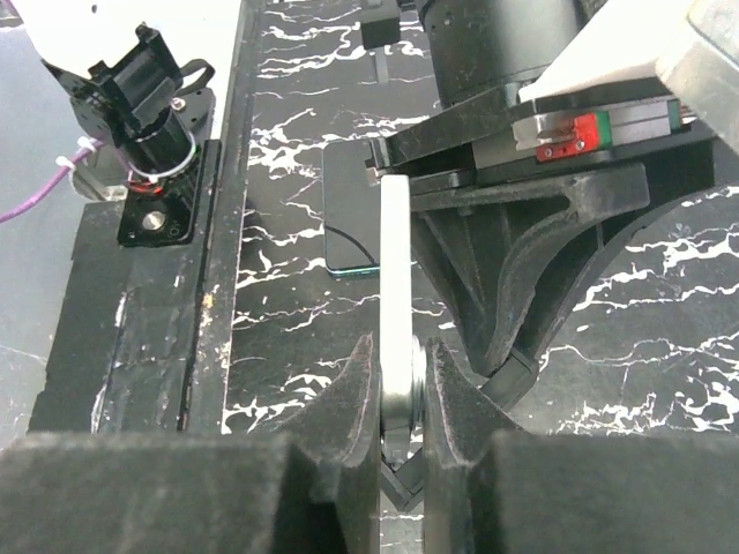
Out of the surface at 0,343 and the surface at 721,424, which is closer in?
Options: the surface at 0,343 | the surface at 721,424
the surface at 721,424
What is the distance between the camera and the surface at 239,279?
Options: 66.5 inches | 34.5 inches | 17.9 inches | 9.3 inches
17.9 inches
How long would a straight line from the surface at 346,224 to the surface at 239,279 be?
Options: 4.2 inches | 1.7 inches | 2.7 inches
4.2 inches
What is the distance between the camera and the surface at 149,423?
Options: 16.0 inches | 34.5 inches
16.0 inches
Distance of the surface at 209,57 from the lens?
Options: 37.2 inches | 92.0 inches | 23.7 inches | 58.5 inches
23.7 inches
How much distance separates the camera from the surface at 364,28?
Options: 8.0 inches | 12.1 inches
12.1 inches
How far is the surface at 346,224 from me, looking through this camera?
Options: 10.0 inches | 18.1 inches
18.1 inches
